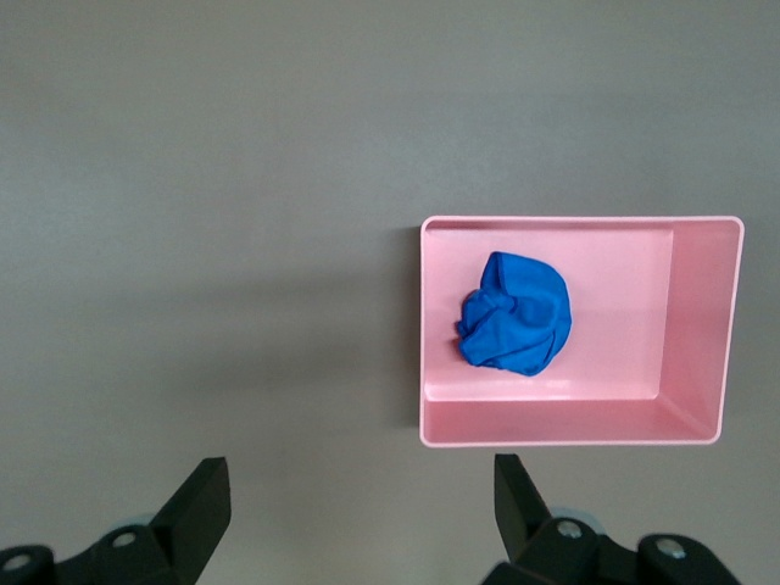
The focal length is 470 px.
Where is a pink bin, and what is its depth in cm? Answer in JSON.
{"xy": [638, 377], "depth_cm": 59.4}
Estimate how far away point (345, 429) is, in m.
0.60
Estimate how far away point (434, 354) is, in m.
0.59
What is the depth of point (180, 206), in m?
0.56
